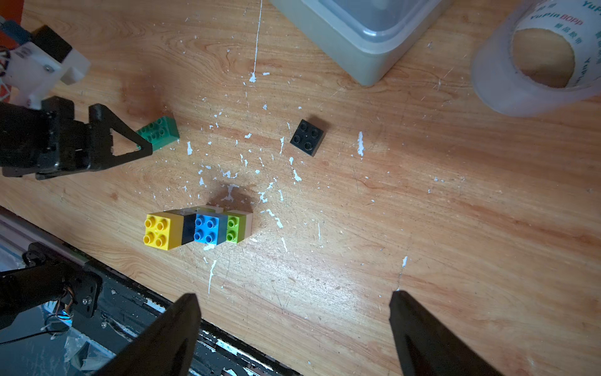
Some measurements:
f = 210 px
Query: Estimate the sideways and vertical offset of the square black brick seen at x=307, y=137 from the gripper's line of sight.
Result: right 1.5 cm, up 1.9 cm
Query: By how much should the gripper move forward to bring its tips level with the square black brick seen at x=307, y=137?
Result: approx. 19.3 cm
